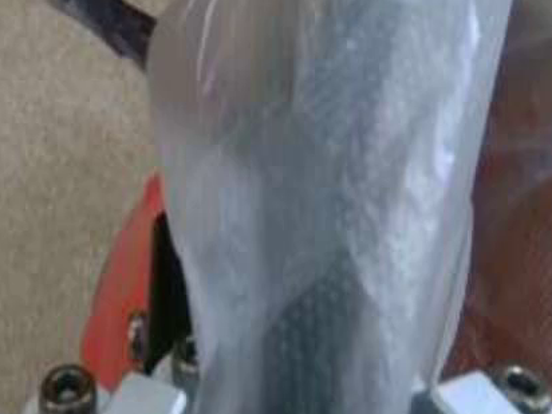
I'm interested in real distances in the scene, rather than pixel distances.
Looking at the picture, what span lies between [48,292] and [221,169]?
1.255 feet

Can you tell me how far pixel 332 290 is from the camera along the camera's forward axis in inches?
3.71

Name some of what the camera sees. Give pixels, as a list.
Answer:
- clear liner (332, 119)

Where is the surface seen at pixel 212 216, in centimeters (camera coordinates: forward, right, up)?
(10.4, -1.0, -0.1)

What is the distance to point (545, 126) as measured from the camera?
0.212m

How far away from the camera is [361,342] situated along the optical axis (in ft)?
0.311

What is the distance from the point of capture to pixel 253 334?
0.097 metres

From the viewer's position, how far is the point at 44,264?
0.458 m

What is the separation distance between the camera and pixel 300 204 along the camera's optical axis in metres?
0.095

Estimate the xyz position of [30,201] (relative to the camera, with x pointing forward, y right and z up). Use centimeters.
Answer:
(47.5, -18.6, 0.3)

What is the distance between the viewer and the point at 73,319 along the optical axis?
0.448m

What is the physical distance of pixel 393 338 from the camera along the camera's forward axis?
0.095 meters
